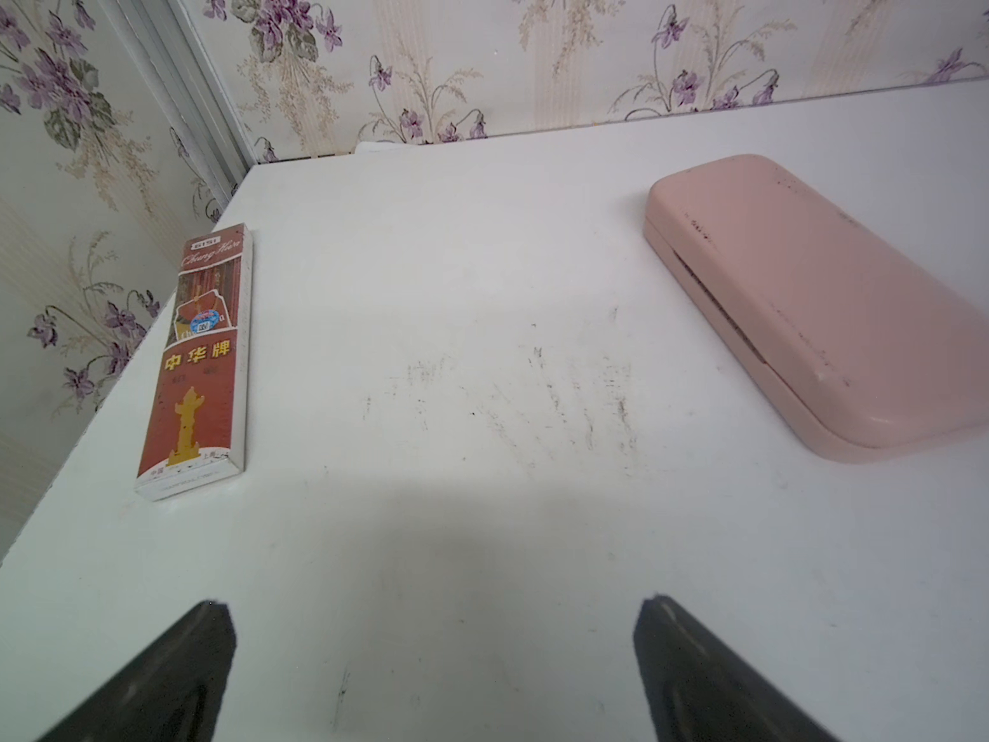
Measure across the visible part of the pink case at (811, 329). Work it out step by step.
Actual span ≈ 8.5 cm
Edge pixels: (764, 395), (879, 238)
Span in pixels = √((879 - 764)² + (395 - 238)²) = 195 px
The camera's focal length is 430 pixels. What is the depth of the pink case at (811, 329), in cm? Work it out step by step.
Distance from the camera = focal length · actual span / span in pixels = 430 · 8.5 / 195 = 18.7 cm
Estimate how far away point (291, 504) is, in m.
0.201
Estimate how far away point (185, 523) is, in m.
0.205
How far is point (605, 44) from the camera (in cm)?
34.3
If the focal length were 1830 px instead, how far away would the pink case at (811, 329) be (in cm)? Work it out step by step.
Distance from the camera = focal length · actual span / span in pixels = 1830 · 8.5 / 195 = 79.8 cm
